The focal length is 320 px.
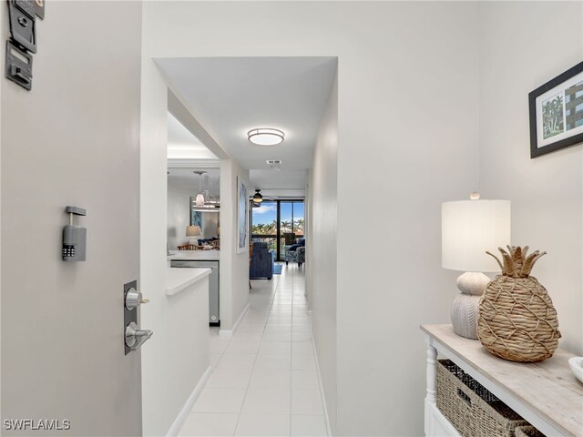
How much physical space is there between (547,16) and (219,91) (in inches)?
70.5

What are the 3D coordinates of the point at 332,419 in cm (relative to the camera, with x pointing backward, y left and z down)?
(-196, -25, 122)

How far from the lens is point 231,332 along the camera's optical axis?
4082 mm

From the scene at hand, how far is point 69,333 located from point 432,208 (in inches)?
65.8

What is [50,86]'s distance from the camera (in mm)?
701

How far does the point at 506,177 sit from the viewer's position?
1.54 m

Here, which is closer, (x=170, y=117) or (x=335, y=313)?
(x=335, y=313)

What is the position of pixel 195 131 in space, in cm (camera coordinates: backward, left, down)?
(-292, 87, -79)

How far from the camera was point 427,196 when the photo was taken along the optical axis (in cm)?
177

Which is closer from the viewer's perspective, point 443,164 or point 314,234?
point 443,164

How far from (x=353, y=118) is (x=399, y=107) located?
26 centimetres

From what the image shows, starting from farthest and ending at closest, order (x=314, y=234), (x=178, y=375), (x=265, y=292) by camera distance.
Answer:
(x=265, y=292), (x=314, y=234), (x=178, y=375)

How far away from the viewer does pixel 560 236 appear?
121cm

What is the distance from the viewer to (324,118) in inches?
101

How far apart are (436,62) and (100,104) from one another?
1.69 meters

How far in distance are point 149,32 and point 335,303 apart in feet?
6.02

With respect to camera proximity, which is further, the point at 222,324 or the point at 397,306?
the point at 222,324

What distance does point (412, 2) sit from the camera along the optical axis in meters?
1.78

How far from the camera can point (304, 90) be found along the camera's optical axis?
7.32ft

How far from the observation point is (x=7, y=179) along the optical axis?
1.97 feet

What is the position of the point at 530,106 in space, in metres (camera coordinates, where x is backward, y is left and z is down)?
(-1.34, -0.99, -0.46)

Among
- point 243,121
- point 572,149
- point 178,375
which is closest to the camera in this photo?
point 572,149

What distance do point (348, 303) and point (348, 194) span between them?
0.59 m
